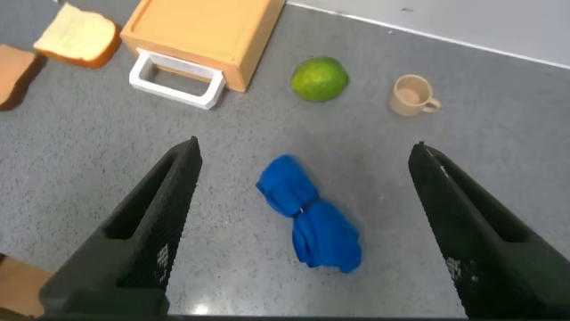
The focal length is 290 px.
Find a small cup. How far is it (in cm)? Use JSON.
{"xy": [412, 99], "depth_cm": 44.3}
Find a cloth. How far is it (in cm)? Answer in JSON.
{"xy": [325, 234], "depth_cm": 35.7}
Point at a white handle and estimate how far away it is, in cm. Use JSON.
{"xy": [151, 58], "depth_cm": 46.3}
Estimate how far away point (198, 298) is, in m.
0.387
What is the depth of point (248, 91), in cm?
48.3
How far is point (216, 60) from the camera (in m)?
0.409
